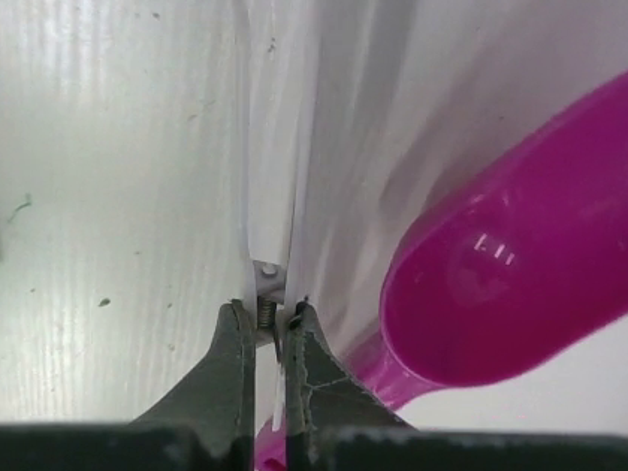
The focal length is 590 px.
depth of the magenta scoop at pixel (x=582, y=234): 15.9 centimeters
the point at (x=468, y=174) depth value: 19.9 centimeters
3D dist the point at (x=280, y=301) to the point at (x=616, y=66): 12.5 centimeters
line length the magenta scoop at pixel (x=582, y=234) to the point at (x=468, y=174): 4.9 centimeters
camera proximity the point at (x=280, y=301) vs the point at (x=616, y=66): the point at (x=280, y=301)
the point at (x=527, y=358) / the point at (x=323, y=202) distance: 8.3 centimeters
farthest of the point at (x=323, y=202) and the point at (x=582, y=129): the point at (x=323, y=202)
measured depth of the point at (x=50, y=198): 20.8 centimeters
